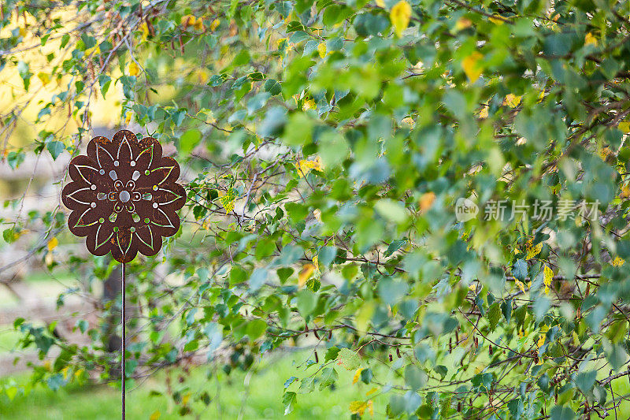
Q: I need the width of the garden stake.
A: 20 centimeters.
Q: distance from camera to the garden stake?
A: 140 centimeters.
